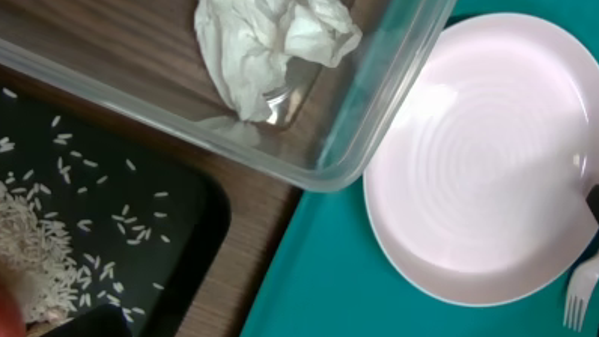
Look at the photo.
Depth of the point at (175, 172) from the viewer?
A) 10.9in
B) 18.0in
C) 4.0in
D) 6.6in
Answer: A)
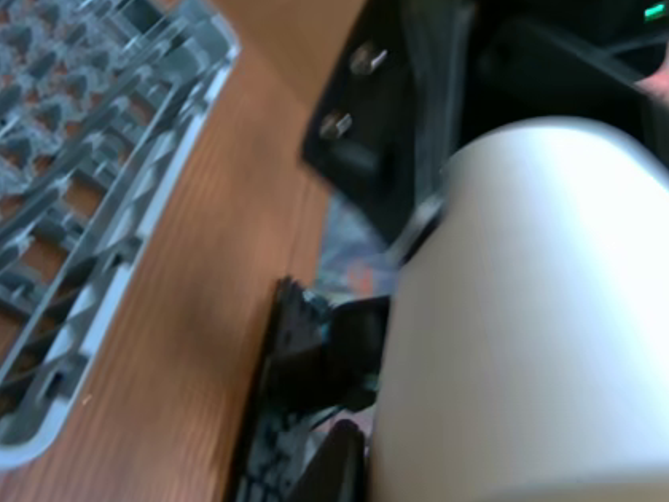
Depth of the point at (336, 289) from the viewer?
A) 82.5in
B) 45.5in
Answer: B)
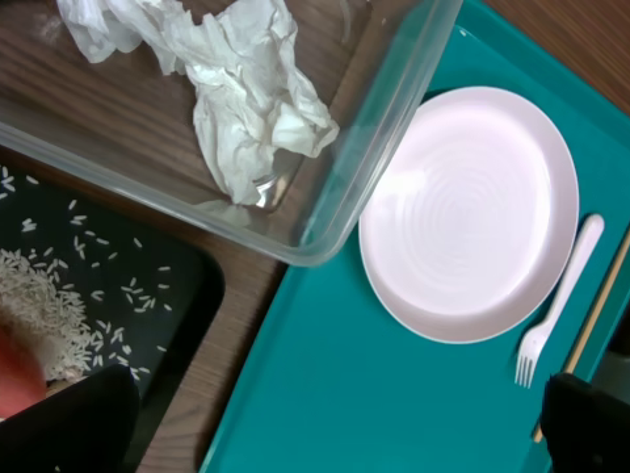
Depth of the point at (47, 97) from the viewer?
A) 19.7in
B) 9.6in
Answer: B)
